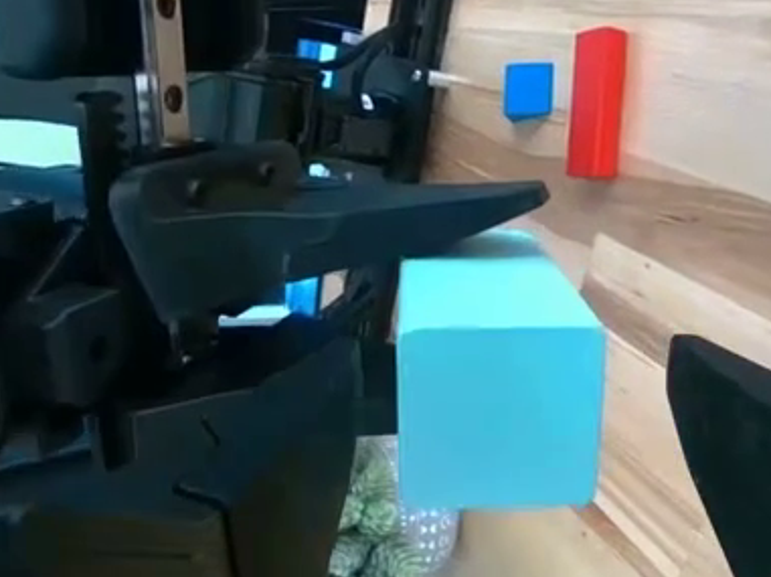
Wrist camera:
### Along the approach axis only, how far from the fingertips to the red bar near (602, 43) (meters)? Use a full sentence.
Along the tool axis, the red bar near (602, 43) sits beyond the tool tip by 0.257 meters.

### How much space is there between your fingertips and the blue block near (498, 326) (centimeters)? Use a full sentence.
The separation between the fingertips and the blue block near (498, 326) measures 1.7 centimeters.

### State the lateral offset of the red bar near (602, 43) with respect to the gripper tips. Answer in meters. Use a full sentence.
The left-right offset of the red bar near (602, 43) with respect to the end effector is 0.062 meters right.

